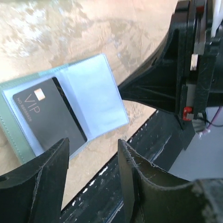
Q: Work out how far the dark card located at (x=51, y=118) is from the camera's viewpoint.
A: approximately 7.6in
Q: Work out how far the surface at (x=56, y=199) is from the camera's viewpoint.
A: approximately 4.0in
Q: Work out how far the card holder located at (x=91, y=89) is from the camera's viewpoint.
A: approximately 8.6in
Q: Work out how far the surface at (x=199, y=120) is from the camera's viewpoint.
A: approximately 17.5in
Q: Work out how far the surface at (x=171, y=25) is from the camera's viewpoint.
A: approximately 5.4in
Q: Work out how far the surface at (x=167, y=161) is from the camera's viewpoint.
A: approximately 13.9in
